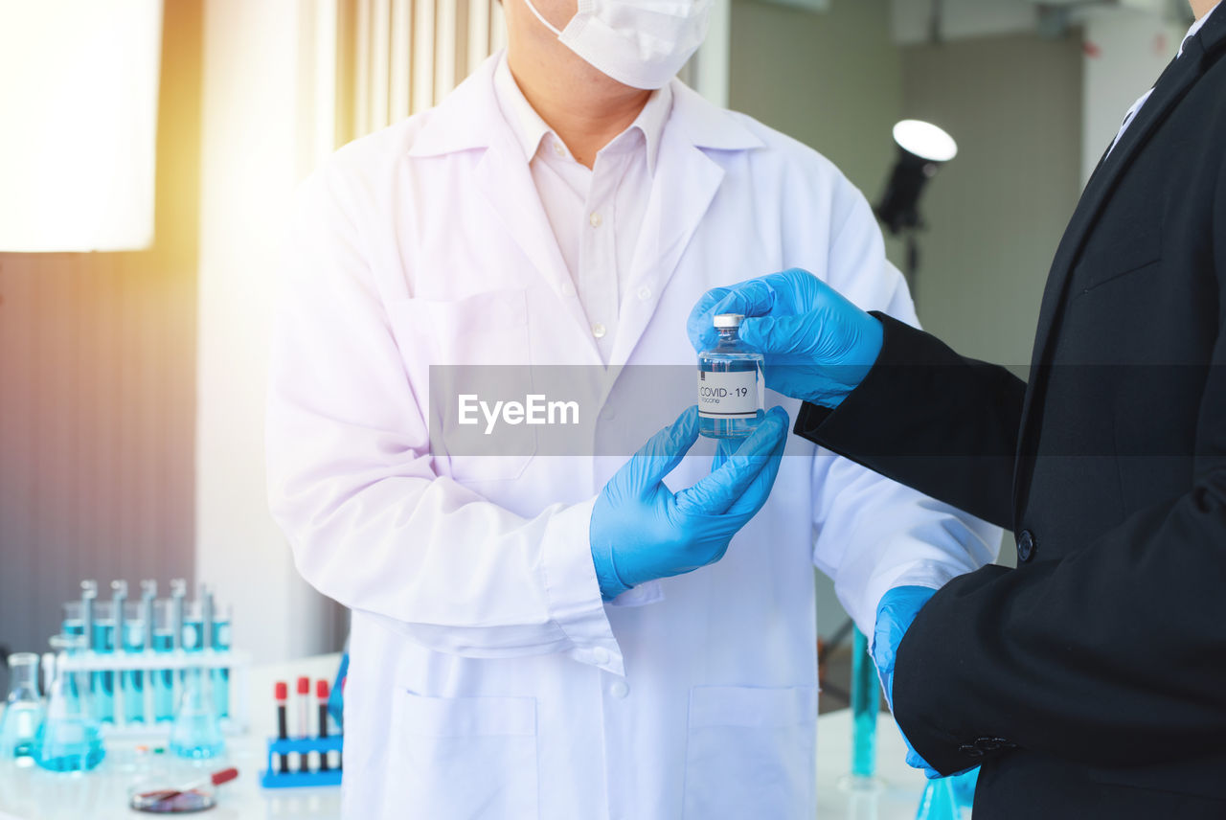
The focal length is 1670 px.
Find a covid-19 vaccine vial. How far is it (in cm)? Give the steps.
Position in the image: (728, 384)
Opposite edges: (727, 438), (731, 314)
Span in the image = sqrt((731 - 727)**2 + (438 - 314)**2) = 124 px
True span ~ 9.0 cm
Distance = focal length * true span / span in the image = 1670 * 9.0 / 124 = 121.2 cm
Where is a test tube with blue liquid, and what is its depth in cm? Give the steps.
Position in the image: (163, 649)
Opposite edges: (163, 599), (163, 719)
Span in the image = 719 - 599 = 120 px
True span ~ 13.1 cm
Distance = focal length * true span / span in the image = 1670 * 13.1 / 120 = 182.3 cm
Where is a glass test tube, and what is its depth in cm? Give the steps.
Position in the image: (103, 648)
Opposite edges: (103, 601), (103, 720)
Span in the image = 720 - 601 = 119 px
True span ~ 12.9 cm
Distance = focal length * true span / span in the image = 1670 * 12.9 / 119 = 181.0 cm
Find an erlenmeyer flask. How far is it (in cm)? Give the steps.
Position in the image: (68, 723)
Opposite edges: (64, 637), (70, 771)
Span in the image = sqrt((70 - 64)**2 + (771 - 637)**2) = 134 px
True span ~ 13.5 cm
Distance = focal length * true span / span in the image = 1670 * 13.5 / 134 = 168.2 cm
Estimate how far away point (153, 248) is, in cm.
217.7
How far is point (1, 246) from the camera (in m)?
2.015
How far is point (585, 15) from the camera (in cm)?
138.0
